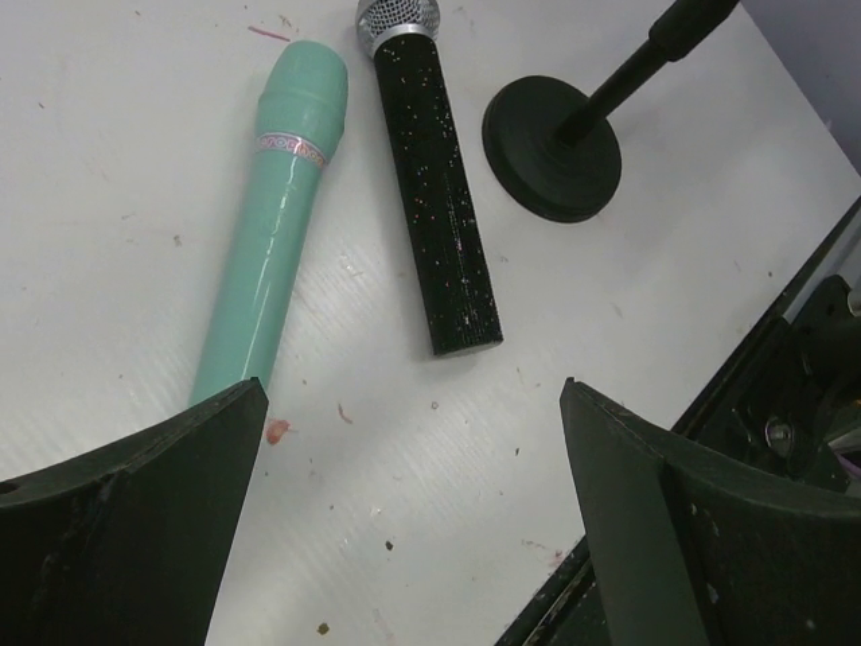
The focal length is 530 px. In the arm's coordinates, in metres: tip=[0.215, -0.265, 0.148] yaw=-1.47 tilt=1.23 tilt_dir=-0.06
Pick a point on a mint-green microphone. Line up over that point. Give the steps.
Mint-green microphone: at (303, 101)
Spot straight below the gripper: (317, 443)
Error right in the picture ≈ -0.028 m
Error up in the picture ≈ 0.163 m
Picture right, in the arm's axes = (cos(yaw), sin(yaw)) = (cos(-1.47), sin(-1.47)) = (0.101, -0.995)
Picture up, in the arm's axes = (-sin(yaw), cos(yaw)) = (0.995, 0.101)
Move = error right × picture right + error up × picture up = -0.028 × (0.101, -0.995) + 0.163 × (0.995, 0.101) = (0.159, 0.044) m
New position = tip + move = (0.215, -0.265) + (0.159, 0.044) = (0.374, -0.221) m
Distance to move = √(0.159² + 0.044²) = 0.165 m
Lined up to begin with (within 0.02 m)? 0.165 ≥ 0.02, so no
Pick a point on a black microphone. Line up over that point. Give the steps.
Black microphone: at (396, 30)
Spot straight below the gripper: (317, 443)
Error right in the picture ≈ 0.020 m
Error up in the picture ≈ 0.228 m
Picture right, in the arm's axes = (cos(yaw), sin(yaw)) = (cos(-1.47), sin(-1.47)) = (0.101, -0.995)
Picture up, in the arm's axes = (-sin(yaw), cos(yaw)) = (0.995, 0.101)
Move = error right × picture right + error up × picture up = 0.020 × (0.101, -0.995) + 0.228 × (0.995, 0.101) = (0.229, 0.003) m
New position = tip + move = (0.215, -0.265) + (0.229, 0.003) = (0.444, -0.262) m
Distance to move = √(0.229² + 0.003²) = 0.229 m
Lined up to begin with (within 0.02 m)? 0.229 ≥ 0.02, so no
